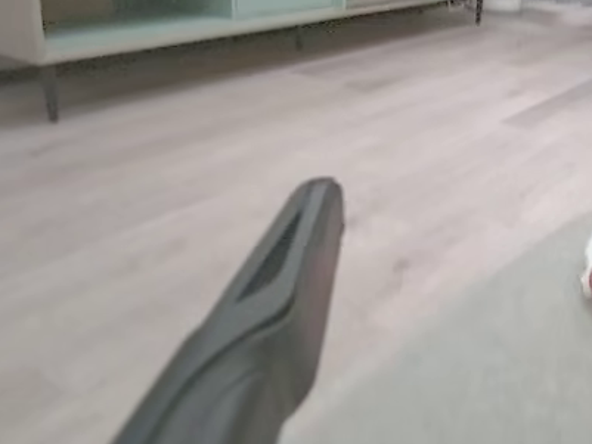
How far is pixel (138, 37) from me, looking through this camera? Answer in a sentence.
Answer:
From the lens, pixel (138, 37) is about 1946 mm away.
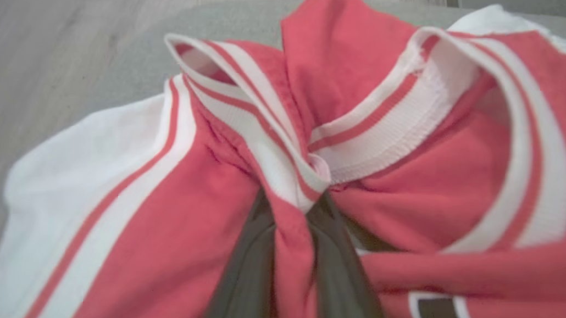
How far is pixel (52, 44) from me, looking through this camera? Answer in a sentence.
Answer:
From the lens, pixel (52, 44) is about 743 mm away.
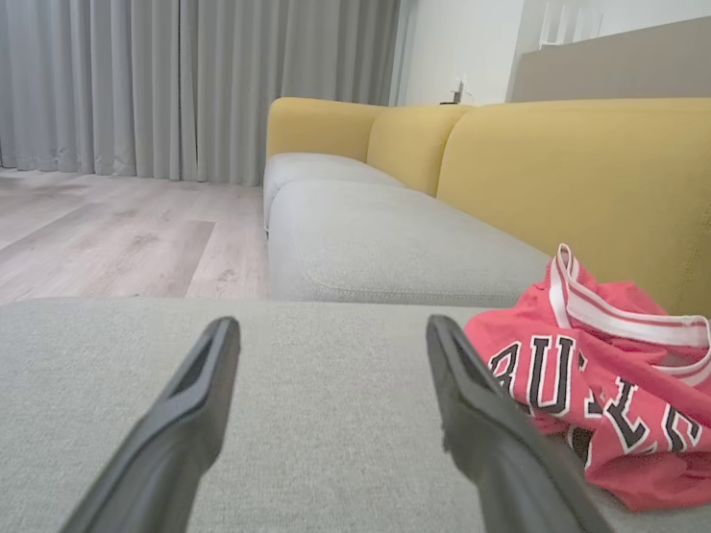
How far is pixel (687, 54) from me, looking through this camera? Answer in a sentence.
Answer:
From the lens, pixel (687, 54) is about 1162 mm away.
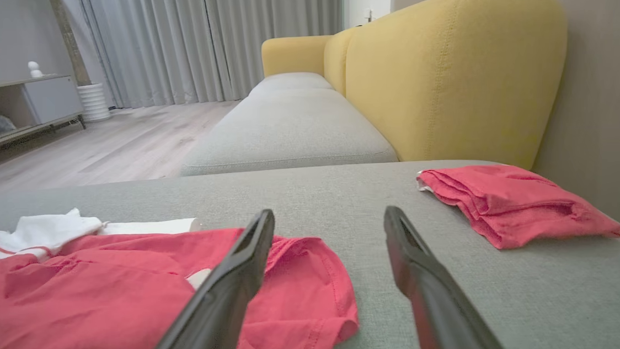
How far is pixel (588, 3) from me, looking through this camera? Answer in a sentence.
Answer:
From the lens, pixel (588, 3) is about 510 mm away.
